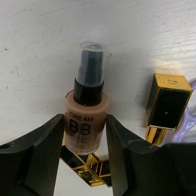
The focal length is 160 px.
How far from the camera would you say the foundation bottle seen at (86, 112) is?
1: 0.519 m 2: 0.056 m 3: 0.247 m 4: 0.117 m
4
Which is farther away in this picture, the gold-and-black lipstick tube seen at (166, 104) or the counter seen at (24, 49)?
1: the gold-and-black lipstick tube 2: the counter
2
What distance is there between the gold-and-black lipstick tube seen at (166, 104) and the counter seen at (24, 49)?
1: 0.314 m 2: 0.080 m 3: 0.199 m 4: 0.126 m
4
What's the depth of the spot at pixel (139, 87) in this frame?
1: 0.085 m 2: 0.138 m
2
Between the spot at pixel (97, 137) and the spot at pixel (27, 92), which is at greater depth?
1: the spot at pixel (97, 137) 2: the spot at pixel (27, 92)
2
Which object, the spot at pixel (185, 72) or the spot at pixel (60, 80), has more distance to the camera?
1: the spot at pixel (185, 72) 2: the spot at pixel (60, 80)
2
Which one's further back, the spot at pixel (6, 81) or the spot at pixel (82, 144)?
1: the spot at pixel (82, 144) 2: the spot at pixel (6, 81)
2
